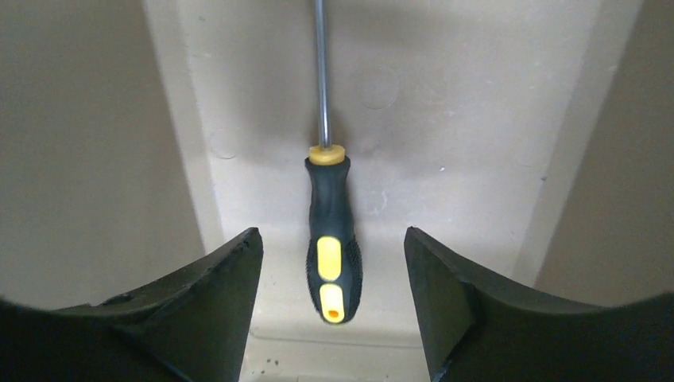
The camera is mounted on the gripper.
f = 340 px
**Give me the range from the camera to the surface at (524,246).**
About 18.8 centimetres.

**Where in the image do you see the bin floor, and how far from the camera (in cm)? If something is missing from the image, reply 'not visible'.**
(453,118), 15.7 centimetres

